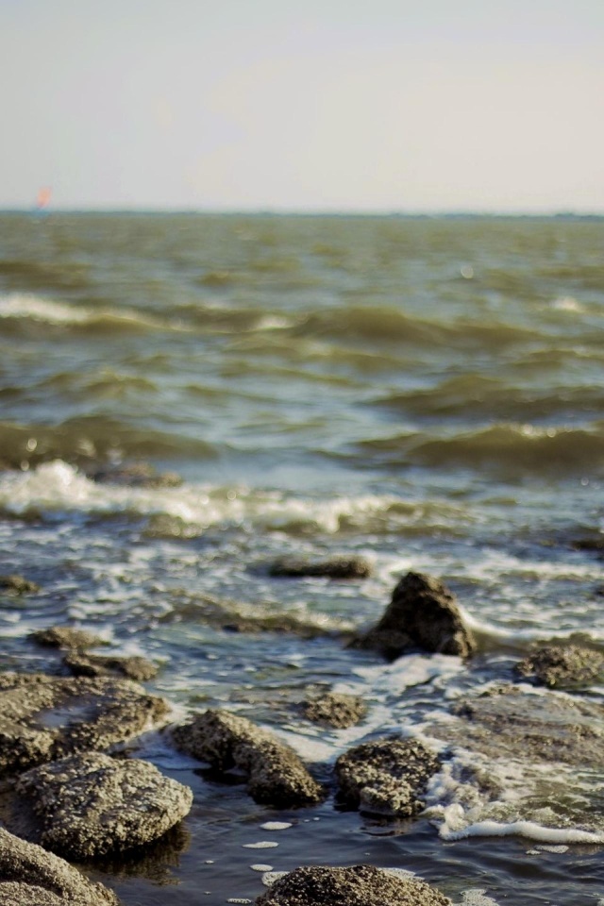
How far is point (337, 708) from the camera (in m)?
6.30
